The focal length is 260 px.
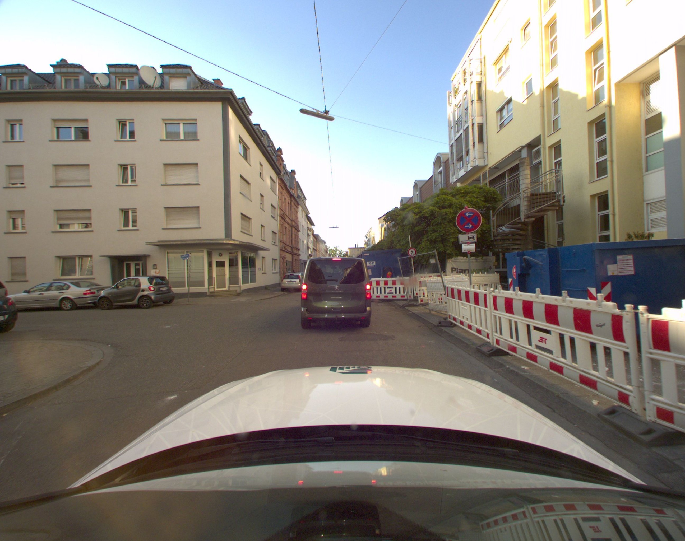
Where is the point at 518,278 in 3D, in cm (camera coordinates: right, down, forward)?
(371, 20, 557)

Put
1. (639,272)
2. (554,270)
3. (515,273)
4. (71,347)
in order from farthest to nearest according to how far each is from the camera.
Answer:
(71,347) > (515,273) > (554,270) > (639,272)

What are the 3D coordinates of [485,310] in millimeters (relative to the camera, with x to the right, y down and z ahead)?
(2519, 752, 4671)

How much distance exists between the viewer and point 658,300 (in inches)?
150

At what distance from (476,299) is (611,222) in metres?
8.50

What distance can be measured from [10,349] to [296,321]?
20.6 ft

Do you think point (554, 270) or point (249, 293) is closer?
point (554, 270)

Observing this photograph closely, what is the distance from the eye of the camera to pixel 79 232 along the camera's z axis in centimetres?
1556

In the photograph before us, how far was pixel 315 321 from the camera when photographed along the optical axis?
6702 mm

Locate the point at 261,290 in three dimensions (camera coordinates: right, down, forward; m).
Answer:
(-7.02, 1.78, 20.92)

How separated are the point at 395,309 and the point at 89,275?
1899 centimetres

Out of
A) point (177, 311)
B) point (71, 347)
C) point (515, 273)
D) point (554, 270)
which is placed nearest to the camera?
point (554, 270)

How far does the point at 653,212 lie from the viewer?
8.89m

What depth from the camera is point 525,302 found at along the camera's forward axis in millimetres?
3651

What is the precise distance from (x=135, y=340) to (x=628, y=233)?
46.1 feet

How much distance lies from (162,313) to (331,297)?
7873mm

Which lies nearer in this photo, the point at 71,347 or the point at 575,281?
the point at 575,281

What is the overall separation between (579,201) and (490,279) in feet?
15.2

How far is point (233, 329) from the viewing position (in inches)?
278

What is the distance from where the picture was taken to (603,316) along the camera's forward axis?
8.33 feet

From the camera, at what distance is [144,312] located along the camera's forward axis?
1094 cm

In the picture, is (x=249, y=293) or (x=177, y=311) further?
(x=249, y=293)

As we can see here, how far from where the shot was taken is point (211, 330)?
22.8 feet
